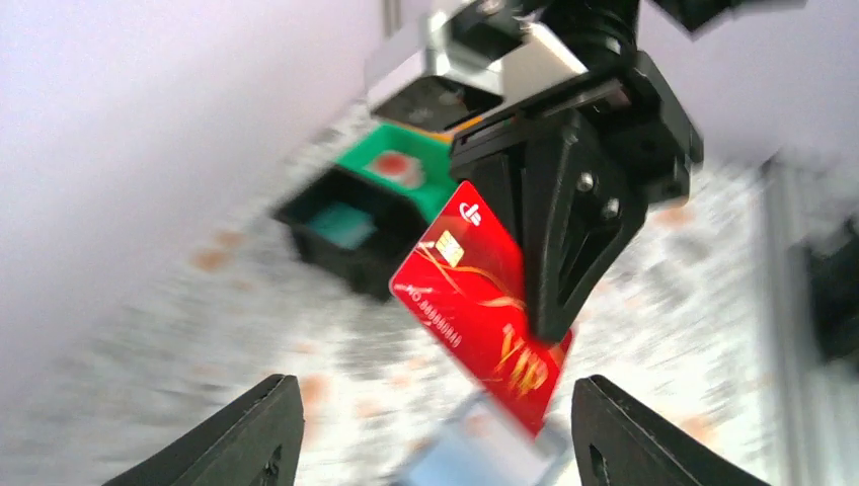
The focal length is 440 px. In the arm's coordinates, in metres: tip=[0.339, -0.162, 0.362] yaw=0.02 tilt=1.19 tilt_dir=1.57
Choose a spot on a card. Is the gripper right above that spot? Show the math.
Card: pixel (476, 304)
Spot straight below the gripper: below the picture
Gap right in the picture ≈ 0.014 m
Gap up in the picture ≈ 0.048 m
Picture right, in the arm's axes = (cos(yaw), sin(yaw)) = (cos(0.02), sin(0.02)) = (1.000, 0.020)
Picture up, in the arm's axes = (-sin(yaw), cos(yaw)) = (-0.020, 1.000)
Move = gap right · picture right + gap up · picture up = 0.014 · (1.000, 0.020) + 0.048 · (-0.020, 1.000) = (0.013, 0.048) m
Goal = tip + move = (0.339, -0.162) + (0.013, 0.048) = (0.352, -0.114) m
Distance to move = √(0.013² + 0.048²) = 0.050 m
Lined up (within 0.02 m)? 0.050 ≥ 0.02, so no
